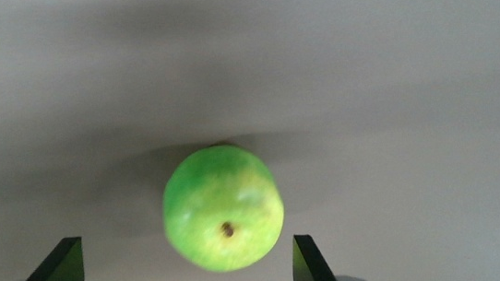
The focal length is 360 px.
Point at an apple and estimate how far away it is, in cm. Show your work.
Location: (222, 204)
Opposite edges: (198, 150), (242, 267)
Span in pixels = √((242 − 198)² + (267 − 150)²) = 125 px
Physical span ≈ 8.4 cm
Distance from the camera = focal length × physical span / span in pixels = 360 × 8.4 / 125 = 24.2 cm
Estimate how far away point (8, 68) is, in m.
0.243
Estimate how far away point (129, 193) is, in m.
0.287
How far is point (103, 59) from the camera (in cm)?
24.4
